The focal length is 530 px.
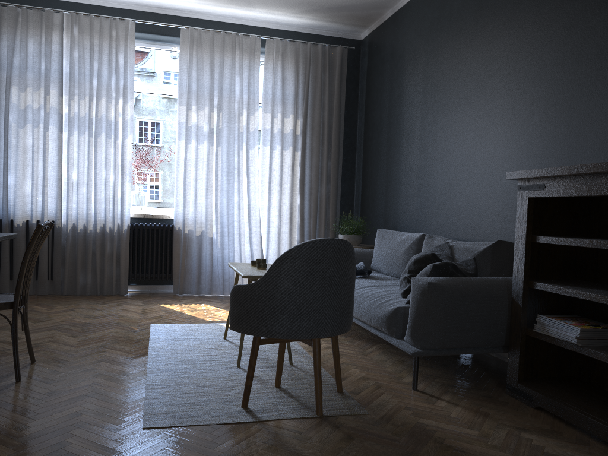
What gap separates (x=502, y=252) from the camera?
10.3ft

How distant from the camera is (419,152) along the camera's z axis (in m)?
4.68

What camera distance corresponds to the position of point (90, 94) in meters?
5.19

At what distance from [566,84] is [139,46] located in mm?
4384

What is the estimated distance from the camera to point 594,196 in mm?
2728

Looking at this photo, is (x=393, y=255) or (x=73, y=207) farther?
(x=73, y=207)

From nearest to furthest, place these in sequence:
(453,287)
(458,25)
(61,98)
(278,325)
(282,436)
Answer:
(282,436)
(278,325)
(453,287)
(458,25)
(61,98)

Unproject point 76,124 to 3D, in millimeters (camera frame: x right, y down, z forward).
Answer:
(-2249, -1109, 5213)

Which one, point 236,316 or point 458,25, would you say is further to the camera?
point 458,25

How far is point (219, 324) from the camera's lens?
4.18 metres

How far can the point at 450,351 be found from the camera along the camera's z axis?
2.78 metres

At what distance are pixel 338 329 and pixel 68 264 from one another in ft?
12.3

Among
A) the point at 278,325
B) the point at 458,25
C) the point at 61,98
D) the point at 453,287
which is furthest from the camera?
the point at 61,98

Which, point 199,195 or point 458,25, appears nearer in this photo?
point 458,25

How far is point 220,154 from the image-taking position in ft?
18.2

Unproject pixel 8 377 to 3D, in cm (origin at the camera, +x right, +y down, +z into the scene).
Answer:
(-153, 74, 273)

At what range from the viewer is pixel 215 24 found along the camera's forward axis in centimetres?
568

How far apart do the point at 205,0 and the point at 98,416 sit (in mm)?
4344

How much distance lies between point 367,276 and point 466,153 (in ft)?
3.98

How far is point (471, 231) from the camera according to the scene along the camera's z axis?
153 inches

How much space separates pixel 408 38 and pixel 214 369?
3.59 metres

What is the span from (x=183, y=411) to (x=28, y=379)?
961mm

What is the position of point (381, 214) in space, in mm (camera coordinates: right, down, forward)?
(802, -232, 5452)
